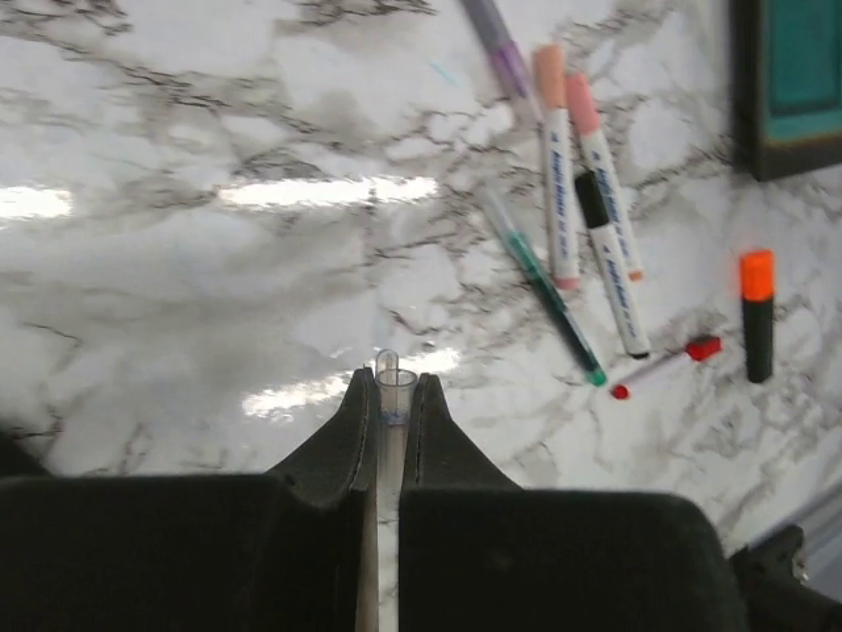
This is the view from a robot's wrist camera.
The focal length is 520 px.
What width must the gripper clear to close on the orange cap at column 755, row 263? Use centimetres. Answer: 2.4
